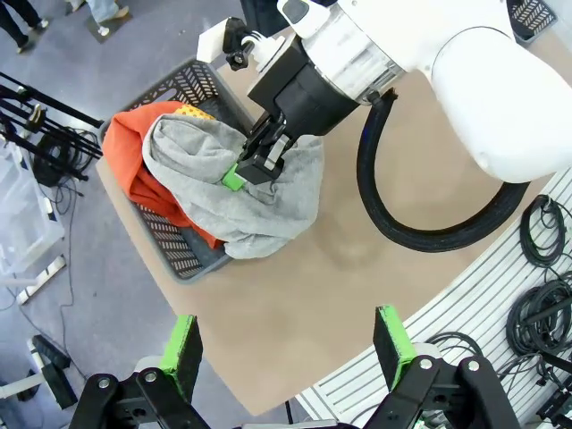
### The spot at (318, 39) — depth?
About 22.7 cm

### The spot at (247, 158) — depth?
About 29.8 cm

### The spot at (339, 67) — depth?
About 22.7 cm

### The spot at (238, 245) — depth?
About 41.4 cm

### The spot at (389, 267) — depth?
About 53.5 cm

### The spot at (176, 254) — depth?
About 47.9 cm

